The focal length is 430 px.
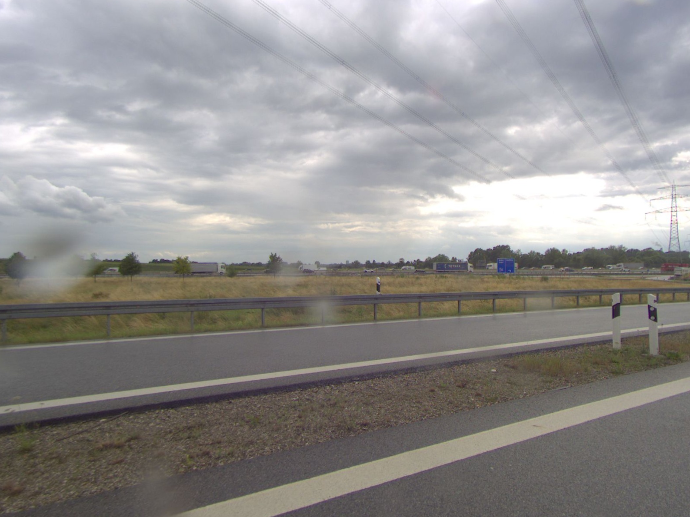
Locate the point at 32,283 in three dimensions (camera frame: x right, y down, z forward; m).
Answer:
(-50.60, 3.86, 68.18)

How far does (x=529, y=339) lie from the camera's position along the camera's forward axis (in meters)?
8.70

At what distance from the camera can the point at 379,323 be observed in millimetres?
11760

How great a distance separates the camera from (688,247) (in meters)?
7.59

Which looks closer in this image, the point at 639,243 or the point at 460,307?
the point at 639,243

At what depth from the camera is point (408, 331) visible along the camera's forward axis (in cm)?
1004

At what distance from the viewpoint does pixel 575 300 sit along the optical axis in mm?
20588

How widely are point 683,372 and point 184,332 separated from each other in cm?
942

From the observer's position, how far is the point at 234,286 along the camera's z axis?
50.2 meters

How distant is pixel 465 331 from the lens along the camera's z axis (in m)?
10.0

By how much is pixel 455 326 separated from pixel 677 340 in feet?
14.6

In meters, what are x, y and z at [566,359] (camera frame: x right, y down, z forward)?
(3.45, 1.51, 6.74)

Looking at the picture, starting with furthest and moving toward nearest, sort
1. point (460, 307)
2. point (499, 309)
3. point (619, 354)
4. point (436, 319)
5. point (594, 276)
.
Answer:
point (460, 307)
point (499, 309)
point (436, 319)
point (594, 276)
point (619, 354)

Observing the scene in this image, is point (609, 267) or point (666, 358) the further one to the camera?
point (609, 267)

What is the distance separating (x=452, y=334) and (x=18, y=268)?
83.7 meters

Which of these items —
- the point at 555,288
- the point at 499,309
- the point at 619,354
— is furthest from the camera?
the point at 555,288

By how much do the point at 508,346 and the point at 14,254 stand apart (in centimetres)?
8594

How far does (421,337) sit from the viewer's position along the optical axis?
29.7 feet

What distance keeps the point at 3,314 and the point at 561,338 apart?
11.8 m

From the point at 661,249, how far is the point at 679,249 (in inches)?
10.0

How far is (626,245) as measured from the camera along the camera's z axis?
8.15 meters

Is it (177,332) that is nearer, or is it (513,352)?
(513,352)

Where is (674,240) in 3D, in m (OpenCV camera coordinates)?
(5.82, -0.31, 7.70)
